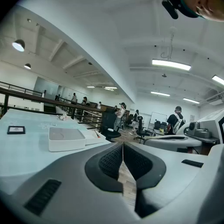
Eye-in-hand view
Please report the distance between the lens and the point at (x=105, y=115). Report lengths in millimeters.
2191 mm
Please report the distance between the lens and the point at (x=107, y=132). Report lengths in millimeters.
1985 mm
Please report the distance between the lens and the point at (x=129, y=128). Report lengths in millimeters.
5396 mm
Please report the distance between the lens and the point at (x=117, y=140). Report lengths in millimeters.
2660 mm
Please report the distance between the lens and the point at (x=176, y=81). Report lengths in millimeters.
2519 mm
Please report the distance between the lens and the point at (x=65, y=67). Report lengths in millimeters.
4520 mm
